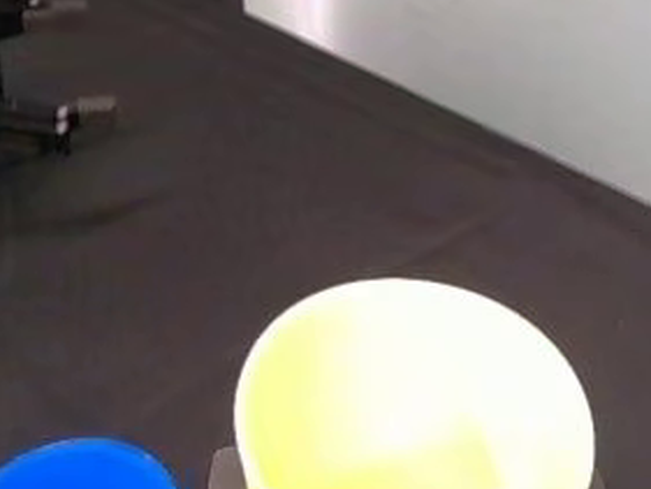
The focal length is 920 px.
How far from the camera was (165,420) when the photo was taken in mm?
401

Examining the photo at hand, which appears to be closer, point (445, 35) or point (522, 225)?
point (522, 225)

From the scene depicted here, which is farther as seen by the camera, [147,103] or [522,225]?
[147,103]

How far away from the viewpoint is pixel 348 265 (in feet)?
1.63

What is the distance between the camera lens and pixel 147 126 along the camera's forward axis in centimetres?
62.6

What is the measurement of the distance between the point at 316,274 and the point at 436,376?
12.18 inches

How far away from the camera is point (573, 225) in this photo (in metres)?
0.53

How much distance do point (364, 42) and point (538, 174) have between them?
0.59 metres

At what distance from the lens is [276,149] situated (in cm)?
60.2

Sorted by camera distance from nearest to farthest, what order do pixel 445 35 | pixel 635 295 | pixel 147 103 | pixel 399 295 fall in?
pixel 399 295
pixel 635 295
pixel 147 103
pixel 445 35

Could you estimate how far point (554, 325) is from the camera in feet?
1.48

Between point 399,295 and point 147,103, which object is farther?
point 147,103

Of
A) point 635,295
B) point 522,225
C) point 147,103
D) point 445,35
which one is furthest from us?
point 445,35

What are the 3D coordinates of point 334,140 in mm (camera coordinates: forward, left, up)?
(611, -6, 70)

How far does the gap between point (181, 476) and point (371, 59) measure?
32.18 inches

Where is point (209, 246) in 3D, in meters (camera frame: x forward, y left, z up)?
(0.511, 0.064, -0.001)

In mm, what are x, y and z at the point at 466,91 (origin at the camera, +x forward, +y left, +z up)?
(1008, -157, 169)

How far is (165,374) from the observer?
425 mm

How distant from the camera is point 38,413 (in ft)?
1.33

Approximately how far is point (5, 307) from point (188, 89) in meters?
0.26

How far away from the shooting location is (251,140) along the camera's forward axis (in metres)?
0.61

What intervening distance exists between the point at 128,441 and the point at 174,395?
1.29 inches
